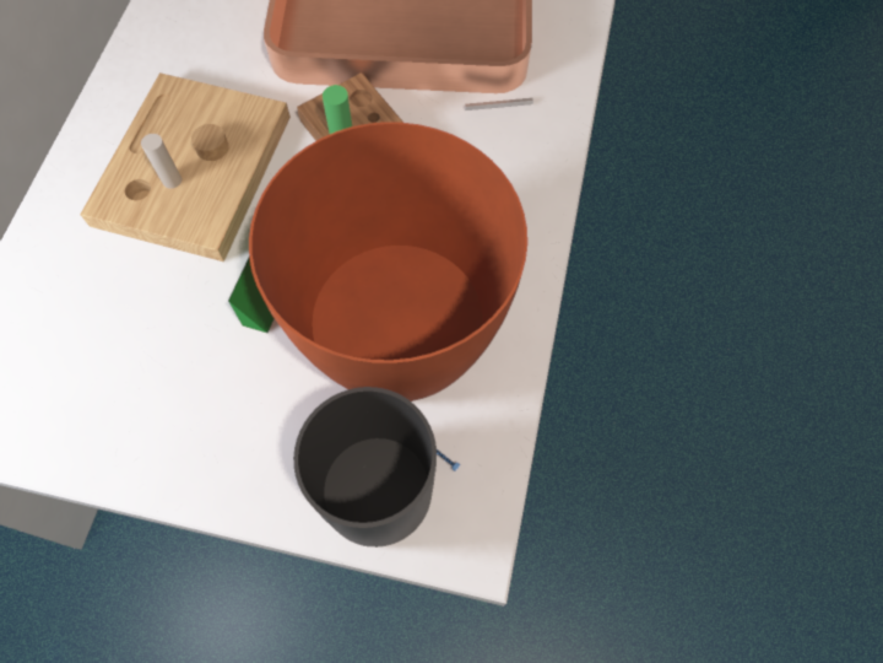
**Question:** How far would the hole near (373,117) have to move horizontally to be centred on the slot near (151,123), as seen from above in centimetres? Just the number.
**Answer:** 21

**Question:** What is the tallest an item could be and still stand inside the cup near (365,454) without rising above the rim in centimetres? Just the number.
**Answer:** 11

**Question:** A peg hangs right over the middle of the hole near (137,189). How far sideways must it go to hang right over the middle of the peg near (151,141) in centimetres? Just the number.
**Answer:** 3

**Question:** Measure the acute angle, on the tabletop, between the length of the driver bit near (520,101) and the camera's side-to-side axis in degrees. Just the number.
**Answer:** 7

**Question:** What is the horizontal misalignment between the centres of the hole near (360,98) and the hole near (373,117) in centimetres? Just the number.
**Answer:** 3

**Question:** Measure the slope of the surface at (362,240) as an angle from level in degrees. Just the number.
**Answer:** 76

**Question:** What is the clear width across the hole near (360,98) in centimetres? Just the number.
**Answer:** 2

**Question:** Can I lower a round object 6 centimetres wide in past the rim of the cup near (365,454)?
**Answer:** Yes.

